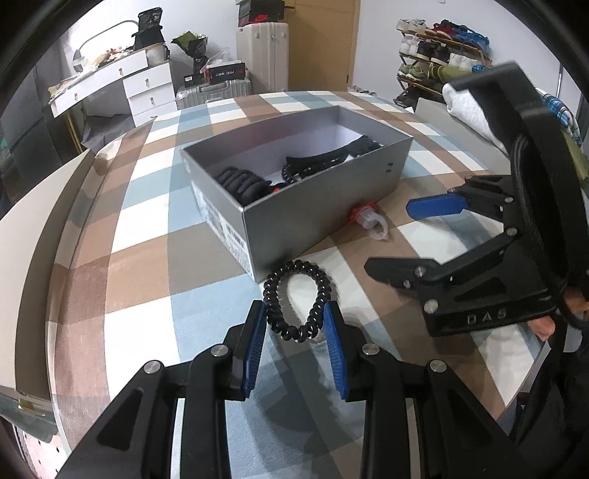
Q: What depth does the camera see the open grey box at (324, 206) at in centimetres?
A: approximately 15 cm
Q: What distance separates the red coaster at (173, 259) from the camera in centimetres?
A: I don't see a red coaster.
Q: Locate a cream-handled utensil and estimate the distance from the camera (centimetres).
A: I can't spot any cream-handled utensil.
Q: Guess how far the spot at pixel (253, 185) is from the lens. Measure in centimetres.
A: approximately 14 cm
